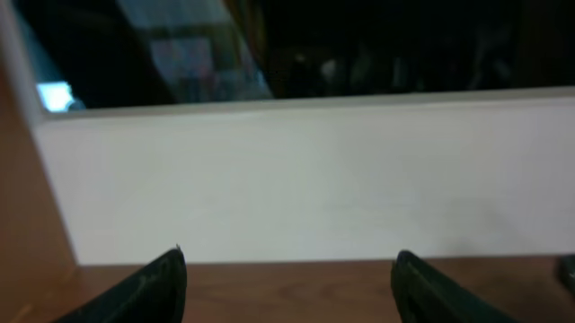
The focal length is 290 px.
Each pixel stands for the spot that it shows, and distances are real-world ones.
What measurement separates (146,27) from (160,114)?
0.179 metres

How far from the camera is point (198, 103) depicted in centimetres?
64.1

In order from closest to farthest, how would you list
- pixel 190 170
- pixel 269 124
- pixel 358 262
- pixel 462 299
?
pixel 462 299 → pixel 269 124 → pixel 190 170 → pixel 358 262

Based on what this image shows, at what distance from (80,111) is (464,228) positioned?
35.24 inches

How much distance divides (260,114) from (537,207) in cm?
63.9

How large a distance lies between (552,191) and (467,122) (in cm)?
26.0

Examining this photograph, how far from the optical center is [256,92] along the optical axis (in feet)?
2.067

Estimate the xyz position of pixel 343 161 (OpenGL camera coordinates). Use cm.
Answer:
(11.3, 0.2, -61.0)

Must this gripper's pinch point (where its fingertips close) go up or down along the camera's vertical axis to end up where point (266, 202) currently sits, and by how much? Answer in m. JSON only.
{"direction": "down", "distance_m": 0.056}

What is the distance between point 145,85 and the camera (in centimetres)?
63.2

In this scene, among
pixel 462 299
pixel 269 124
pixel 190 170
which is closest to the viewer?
pixel 462 299

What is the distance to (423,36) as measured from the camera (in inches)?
23.35

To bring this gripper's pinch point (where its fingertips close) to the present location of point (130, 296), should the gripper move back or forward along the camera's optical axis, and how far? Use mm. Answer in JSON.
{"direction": "back", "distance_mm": 30}

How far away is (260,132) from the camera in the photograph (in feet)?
1.966

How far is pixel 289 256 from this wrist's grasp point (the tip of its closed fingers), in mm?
625

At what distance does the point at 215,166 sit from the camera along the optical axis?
629 mm

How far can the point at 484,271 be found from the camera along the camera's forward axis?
0.630 metres

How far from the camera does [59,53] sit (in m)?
0.613

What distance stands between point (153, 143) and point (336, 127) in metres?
0.386

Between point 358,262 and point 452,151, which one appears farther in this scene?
point 358,262

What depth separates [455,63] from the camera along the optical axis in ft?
1.992

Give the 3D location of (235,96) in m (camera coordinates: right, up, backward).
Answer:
(-0.116, 0.143, -0.633)

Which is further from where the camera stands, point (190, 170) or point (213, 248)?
point (213, 248)

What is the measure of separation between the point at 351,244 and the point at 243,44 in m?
0.500

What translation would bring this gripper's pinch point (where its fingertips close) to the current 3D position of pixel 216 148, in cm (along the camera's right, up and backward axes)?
(-15.1, 6.2, -51.9)

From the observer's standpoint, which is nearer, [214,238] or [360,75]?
[360,75]

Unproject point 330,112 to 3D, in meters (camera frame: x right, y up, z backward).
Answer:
(0.081, 0.099, -0.582)
